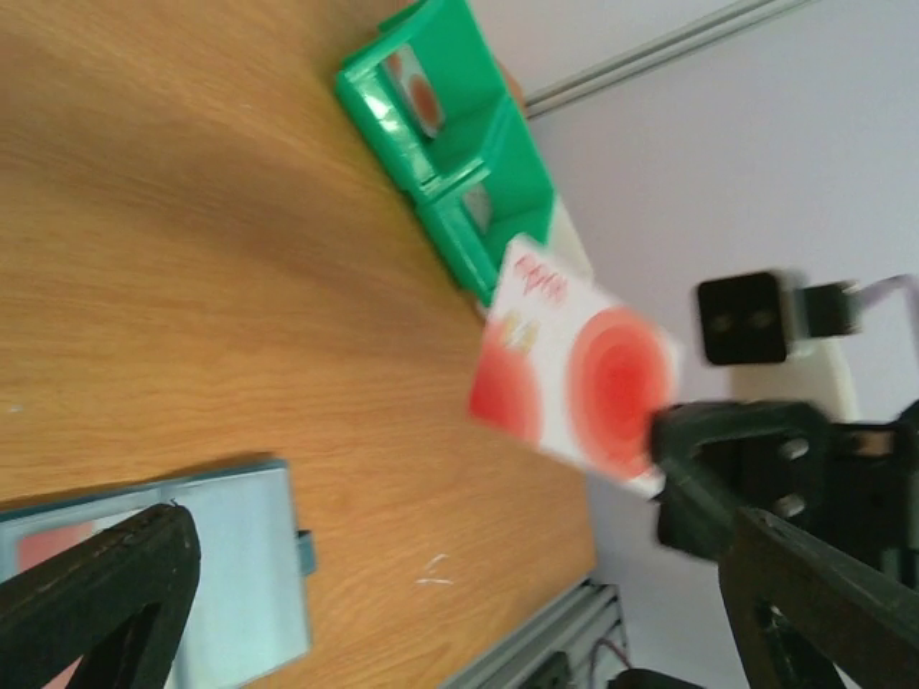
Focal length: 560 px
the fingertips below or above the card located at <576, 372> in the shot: below
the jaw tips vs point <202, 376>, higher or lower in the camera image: lower
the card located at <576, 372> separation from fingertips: 8 cm
